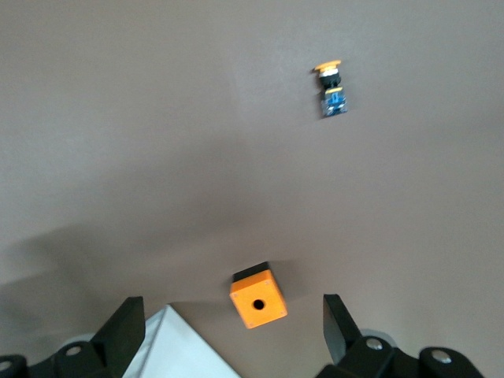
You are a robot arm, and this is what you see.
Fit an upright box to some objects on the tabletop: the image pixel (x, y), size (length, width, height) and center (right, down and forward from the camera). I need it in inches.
orange block: [255, 294]; [3.2, 3.2, 2.4]; [0.5, 7.3, 21.4] in

